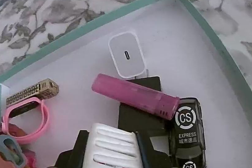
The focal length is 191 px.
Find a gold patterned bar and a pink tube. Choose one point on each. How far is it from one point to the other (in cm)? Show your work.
Gold patterned bar: at (33, 93), depth ≈ 22.4 cm
Pink tube: at (133, 93), depth ≈ 15.9 cm
Offset in the image plane ≈ 11.6 cm
Depth offset = 22.4 − 15.9 = 6.5 cm
Straight-line distance = √(offset in the image plane² + depth offset²) = √(11.6² + 6.5²) = 13.3 cm
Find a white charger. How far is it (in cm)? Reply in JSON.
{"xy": [126, 55], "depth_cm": 17.0}
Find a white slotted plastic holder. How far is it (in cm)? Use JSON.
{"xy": [112, 161], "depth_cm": 8.8}
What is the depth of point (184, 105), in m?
0.15
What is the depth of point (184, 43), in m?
0.20
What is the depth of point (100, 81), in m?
0.18
